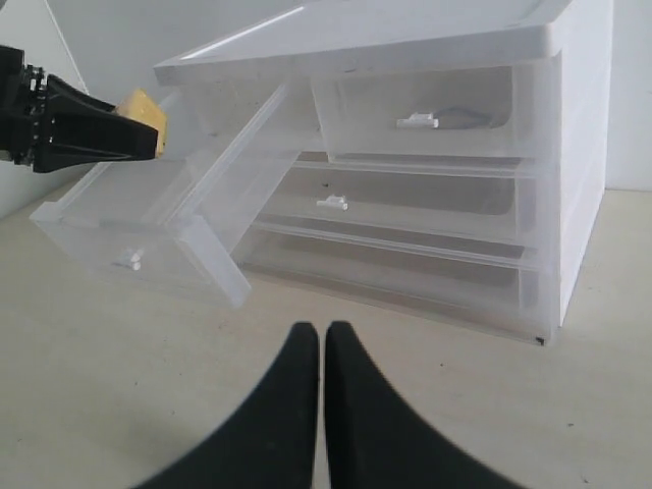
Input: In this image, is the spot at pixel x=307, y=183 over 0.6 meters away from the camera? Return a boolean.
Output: false
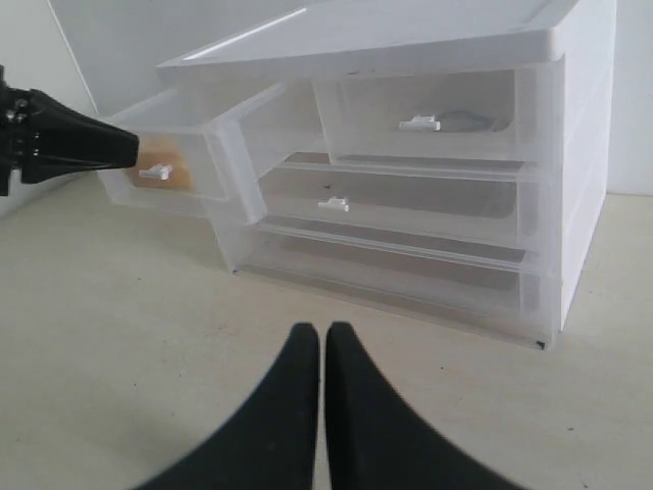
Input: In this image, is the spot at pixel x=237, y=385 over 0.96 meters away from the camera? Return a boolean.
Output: false
